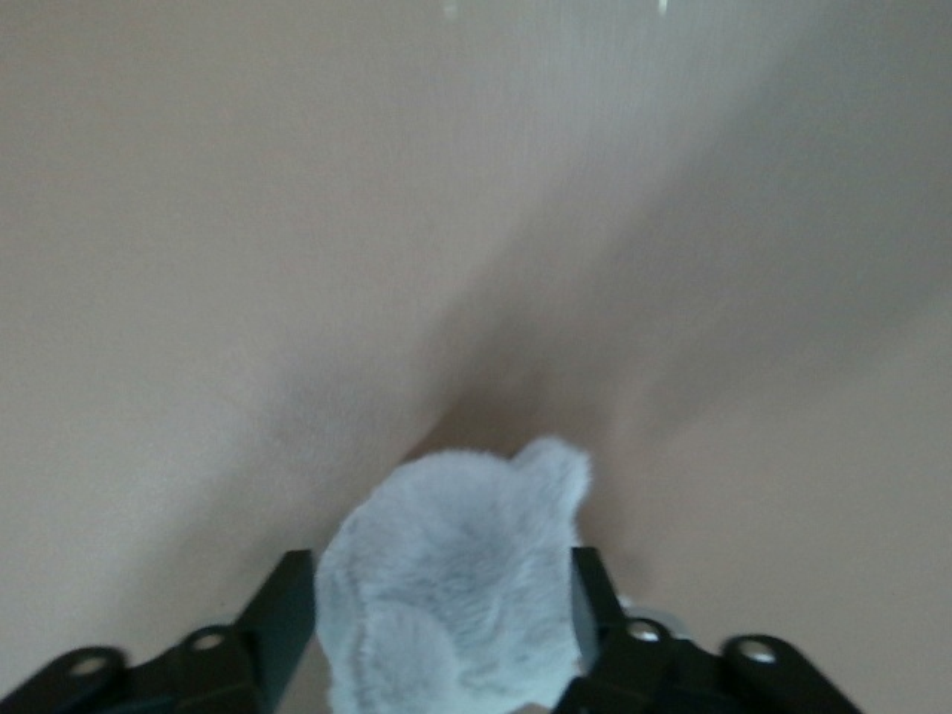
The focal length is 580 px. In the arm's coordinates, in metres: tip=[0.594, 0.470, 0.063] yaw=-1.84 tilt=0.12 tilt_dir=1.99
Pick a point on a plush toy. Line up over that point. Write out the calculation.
Plush toy: pixel (444, 609)
Spot straight below the gripper: (441, 568)
Error right in the picture ≈ 0.002 m
Error up in the picture ≈ -0.007 m
Picture right, in the arm's axes = (cos(yaw), sin(yaw)) = (cos(-1.84), sin(-1.84)) = (-0.266, -0.964)
Picture up, in the arm's axes = (-sin(yaw), cos(yaw)) = (0.964, -0.266)
Move = error right × picture right + error up × picture up = 0.002 × (-0.266, -0.964) + (-0.007) × (0.964, -0.266) = (-0.007, 0.000) m
Goal = tip + move = (0.594, 0.470) + (-0.007, 0.000) = (0.587, 0.470) m
Length of the move = √((-0.007)² + 0.000²) = 0.007 m
Lined up before moving (within 0.02 m)? 0.007 < 0.02, so yes
